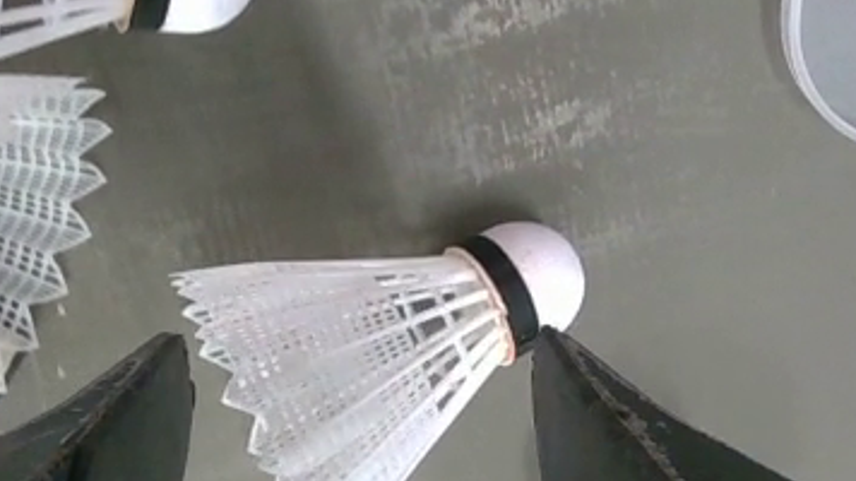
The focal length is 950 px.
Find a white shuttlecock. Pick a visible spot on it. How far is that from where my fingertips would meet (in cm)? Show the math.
Where the fingertips would meet: at (363, 352), depth: about 14.9 cm
White shuttlecock: at (357, 359), depth: about 17.8 cm
Forward = object depth - fingertip depth = 17.8 - 14.9 = 2.9 cm
Right of the fingertips: about -0.2 cm
Down from the fingertips: about 0.5 cm
Straight-line distance = sqrt(forward^2 + right^2 + down^2) = sqrt(2.9^2 + (-0.2)^2 + 0.5^2) = 2.9 cm
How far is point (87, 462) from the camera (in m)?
0.09
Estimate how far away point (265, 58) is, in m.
0.19
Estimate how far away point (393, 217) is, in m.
0.20
